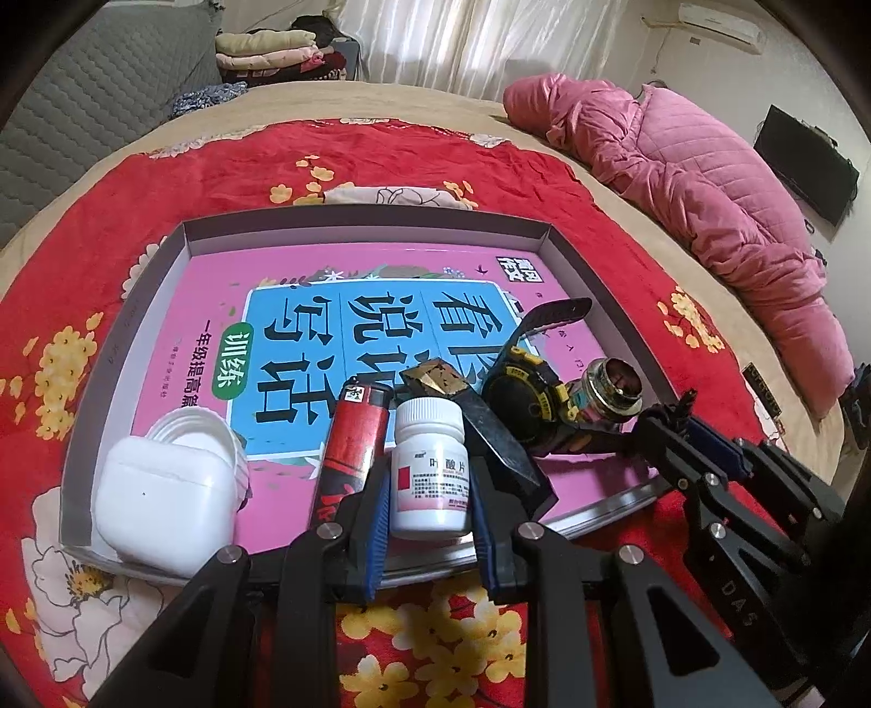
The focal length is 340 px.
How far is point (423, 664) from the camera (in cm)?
9.6
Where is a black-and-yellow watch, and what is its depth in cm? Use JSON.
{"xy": [525, 400], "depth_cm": 13.0}
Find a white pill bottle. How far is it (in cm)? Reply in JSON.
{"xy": [429, 463], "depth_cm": 10.4}
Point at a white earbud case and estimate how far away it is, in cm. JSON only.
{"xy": [163, 506], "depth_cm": 7.2}
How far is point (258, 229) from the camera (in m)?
0.202
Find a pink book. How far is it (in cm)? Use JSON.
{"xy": [380, 272], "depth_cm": 21.2}
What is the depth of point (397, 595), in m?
0.111
